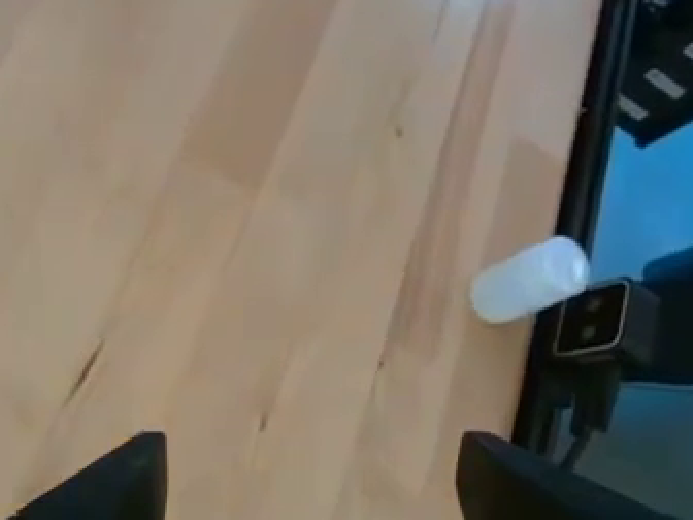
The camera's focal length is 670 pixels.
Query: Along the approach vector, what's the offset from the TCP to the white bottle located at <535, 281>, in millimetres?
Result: Roughly 242 millimetres.
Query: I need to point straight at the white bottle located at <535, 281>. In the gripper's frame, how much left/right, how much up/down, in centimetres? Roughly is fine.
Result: It's 14 centimetres right and 3 centimetres down in the gripper's frame.
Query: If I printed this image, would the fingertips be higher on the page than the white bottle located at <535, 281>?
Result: No.
